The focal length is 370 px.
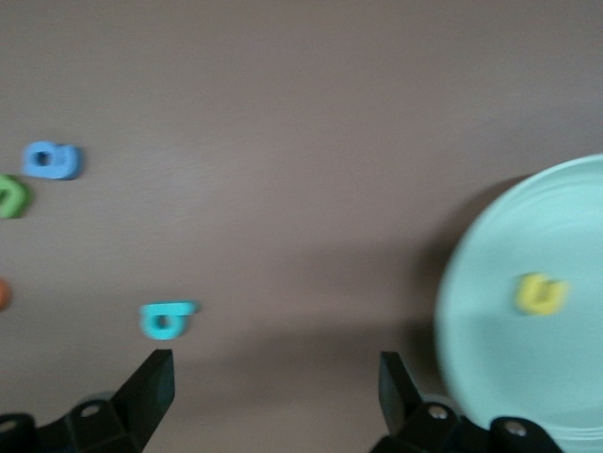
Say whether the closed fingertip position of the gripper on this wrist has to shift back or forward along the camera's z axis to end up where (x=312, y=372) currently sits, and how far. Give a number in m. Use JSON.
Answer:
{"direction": "forward", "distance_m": 0.083}

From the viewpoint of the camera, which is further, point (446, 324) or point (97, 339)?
point (97, 339)

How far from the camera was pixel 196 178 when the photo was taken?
0.245 meters

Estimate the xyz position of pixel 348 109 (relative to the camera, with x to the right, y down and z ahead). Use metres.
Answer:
(0.029, -0.078, 0.239)

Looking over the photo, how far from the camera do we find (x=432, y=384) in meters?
0.244

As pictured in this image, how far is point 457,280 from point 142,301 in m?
0.207

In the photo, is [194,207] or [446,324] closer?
[446,324]

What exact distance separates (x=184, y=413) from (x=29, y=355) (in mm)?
117

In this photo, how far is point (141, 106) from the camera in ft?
0.801

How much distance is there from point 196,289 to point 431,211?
0.166 meters

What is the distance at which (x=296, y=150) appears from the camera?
24.1cm

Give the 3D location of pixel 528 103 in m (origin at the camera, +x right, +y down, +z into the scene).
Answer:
(0.146, -0.081, 0.235)

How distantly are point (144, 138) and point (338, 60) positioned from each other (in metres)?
0.139

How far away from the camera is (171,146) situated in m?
0.244

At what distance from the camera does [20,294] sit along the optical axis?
0.829 feet

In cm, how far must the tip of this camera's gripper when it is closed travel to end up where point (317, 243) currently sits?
9.5

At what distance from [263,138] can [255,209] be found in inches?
1.88

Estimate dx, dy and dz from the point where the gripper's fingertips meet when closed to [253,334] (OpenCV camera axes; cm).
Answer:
(-2.3, 1.2, 8.3)

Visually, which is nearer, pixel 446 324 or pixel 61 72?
pixel 446 324

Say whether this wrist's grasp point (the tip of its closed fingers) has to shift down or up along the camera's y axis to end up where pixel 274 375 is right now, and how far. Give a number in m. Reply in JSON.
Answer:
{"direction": "down", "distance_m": 0.040}

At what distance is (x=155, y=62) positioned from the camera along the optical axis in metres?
0.243

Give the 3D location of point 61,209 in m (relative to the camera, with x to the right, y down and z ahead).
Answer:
(-0.167, -0.013, 0.249)

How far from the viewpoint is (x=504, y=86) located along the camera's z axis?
0.235 metres

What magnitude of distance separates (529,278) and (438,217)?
0.227 feet

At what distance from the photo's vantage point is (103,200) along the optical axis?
24.8 centimetres
